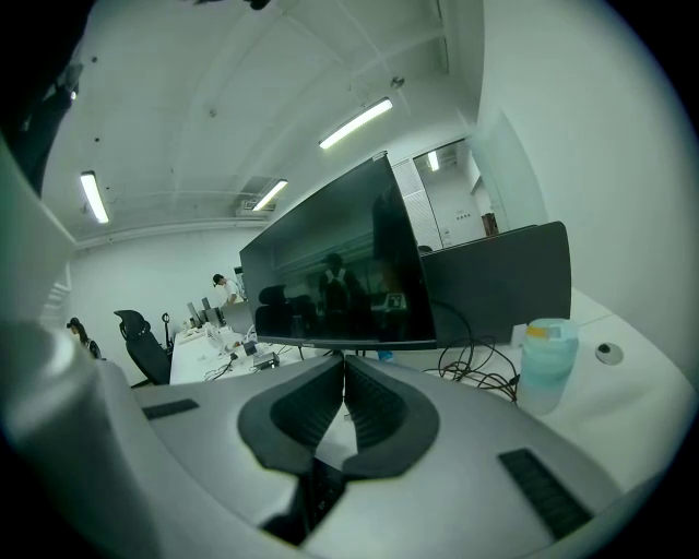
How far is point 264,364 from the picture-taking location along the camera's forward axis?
0.527 m

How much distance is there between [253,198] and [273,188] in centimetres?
123.3

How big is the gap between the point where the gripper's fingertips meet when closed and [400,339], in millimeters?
207

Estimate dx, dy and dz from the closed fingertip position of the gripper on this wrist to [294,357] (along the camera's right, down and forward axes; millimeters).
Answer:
(-203, 271, 484)

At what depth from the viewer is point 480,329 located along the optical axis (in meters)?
0.296

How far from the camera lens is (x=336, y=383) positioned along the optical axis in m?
0.095

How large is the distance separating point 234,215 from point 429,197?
471.3cm

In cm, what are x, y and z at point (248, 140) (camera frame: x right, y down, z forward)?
(-172.2, -234.8, 210.6)

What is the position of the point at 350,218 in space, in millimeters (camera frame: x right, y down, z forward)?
(4, -109, 305)

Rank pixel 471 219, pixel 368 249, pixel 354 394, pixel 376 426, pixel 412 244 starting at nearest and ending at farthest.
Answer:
pixel 376 426, pixel 354 394, pixel 412 244, pixel 368 249, pixel 471 219

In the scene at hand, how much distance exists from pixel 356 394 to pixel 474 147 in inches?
123.68

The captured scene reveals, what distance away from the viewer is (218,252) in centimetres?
359.1

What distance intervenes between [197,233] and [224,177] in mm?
1648

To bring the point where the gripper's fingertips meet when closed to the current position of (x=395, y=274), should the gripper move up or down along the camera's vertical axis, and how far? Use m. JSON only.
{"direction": "up", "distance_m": 0.054}

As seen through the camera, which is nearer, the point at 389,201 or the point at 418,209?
the point at 389,201

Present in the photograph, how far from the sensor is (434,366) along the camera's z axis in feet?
1.056

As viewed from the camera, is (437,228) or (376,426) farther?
(437,228)

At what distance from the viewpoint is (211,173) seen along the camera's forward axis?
2364 millimetres

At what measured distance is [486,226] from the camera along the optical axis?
214.4 centimetres

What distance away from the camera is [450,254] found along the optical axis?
30.7 cm

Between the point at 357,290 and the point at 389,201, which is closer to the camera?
the point at 389,201

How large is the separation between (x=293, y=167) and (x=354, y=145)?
5.275 feet

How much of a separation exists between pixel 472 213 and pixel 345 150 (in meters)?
2.558

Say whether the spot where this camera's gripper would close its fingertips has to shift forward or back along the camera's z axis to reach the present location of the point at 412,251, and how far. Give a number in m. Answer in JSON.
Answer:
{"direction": "forward", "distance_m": 0.145}

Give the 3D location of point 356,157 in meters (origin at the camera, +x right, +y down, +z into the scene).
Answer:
(0.164, -2.201, 2.685)

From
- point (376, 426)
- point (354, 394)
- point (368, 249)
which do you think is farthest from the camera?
point (368, 249)

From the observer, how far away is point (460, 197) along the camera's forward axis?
2233 mm
